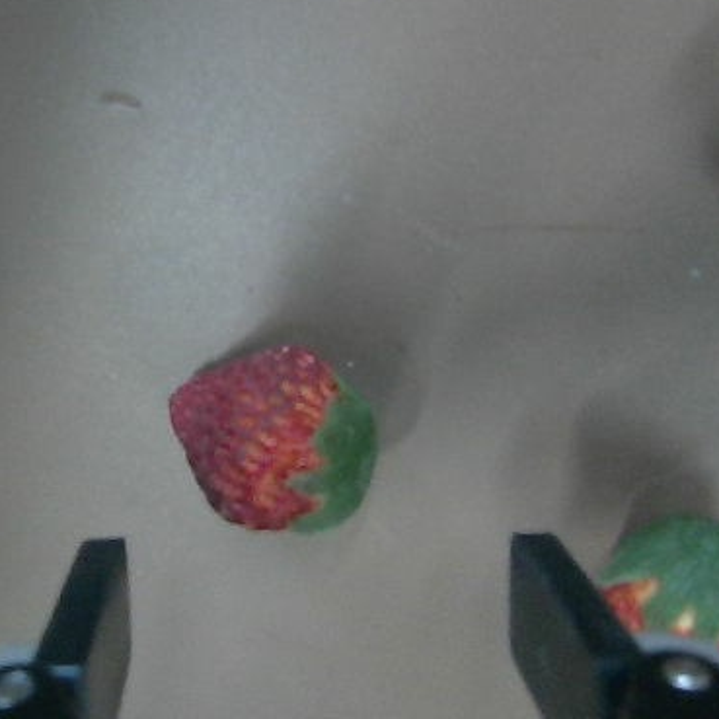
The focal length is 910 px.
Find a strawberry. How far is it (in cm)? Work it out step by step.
Location: (277, 437)
Endpoints: (245, 358), (320, 529)
Size in the image = √((320 - 245)² + (529 - 358)²) = 187 px
Actual size ≈ 3.2 cm
Distance = focal length · actual size / size in the image = 910 · 3.2 / 187 = 15.6 cm
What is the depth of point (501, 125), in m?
0.148
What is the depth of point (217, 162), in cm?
15.9
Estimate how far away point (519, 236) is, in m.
0.154
